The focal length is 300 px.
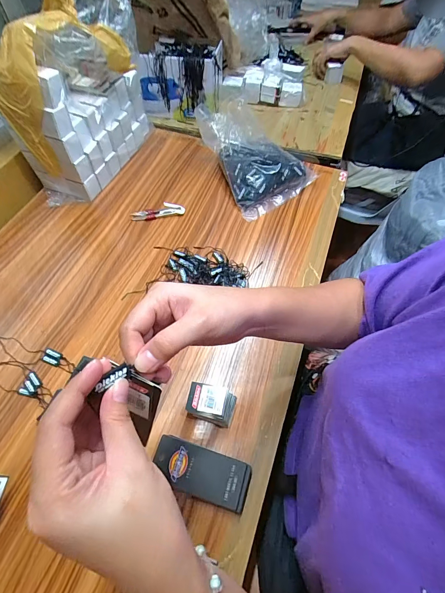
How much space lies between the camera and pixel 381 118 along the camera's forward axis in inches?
43.13

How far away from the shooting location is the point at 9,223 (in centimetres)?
60.3

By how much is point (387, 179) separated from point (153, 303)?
1.17m

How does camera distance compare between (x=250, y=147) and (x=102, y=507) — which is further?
(x=250, y=147)

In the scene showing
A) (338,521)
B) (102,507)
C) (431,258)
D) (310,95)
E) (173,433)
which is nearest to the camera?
(102,507)

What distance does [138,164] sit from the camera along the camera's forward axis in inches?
27.73

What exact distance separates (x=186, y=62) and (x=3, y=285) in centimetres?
59.6

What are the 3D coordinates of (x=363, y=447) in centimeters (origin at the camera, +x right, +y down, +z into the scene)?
(10.9, 11.8, 23.4)

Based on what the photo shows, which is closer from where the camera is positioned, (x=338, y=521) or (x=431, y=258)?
(x=338, y=521)

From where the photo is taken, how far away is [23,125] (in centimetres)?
52.5

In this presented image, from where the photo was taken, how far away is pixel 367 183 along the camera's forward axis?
111.3 centimetres

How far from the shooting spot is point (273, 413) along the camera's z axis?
0.42m

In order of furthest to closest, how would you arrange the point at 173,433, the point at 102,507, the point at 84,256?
the point at 84,256
the point at 173,433
the point at 102,507

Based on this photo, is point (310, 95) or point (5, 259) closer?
point (5, 259)

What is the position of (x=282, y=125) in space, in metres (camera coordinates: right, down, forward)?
(0.151, -0.434, 0.765)

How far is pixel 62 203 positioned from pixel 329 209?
54.9cm

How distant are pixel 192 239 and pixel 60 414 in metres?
0.45

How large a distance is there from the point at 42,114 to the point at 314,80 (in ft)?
2.53

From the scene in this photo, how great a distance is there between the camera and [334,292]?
0.34m

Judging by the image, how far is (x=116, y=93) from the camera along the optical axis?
0.61 meters

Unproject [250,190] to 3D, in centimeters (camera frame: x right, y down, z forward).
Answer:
(5.6, -21.1, 60.2)

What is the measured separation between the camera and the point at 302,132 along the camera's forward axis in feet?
2.45

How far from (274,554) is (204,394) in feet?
0.80
